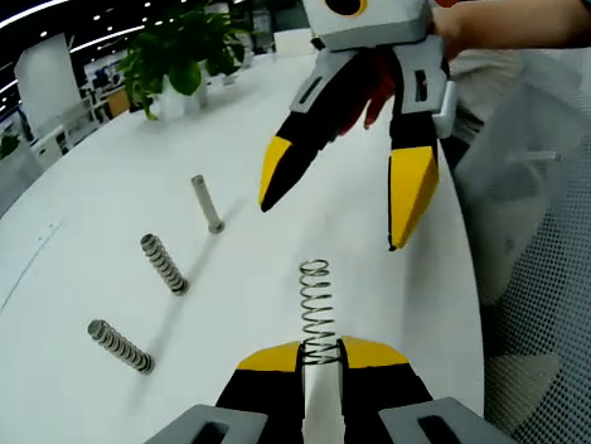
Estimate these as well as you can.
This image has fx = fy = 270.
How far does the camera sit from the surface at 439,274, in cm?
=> 18.2
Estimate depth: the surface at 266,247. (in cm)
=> 23.2
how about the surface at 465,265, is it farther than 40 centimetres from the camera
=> No.
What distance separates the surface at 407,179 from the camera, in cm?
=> 11.8
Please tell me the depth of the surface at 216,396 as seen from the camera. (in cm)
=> 13.9
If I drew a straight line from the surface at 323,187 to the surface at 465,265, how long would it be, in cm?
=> 16.6
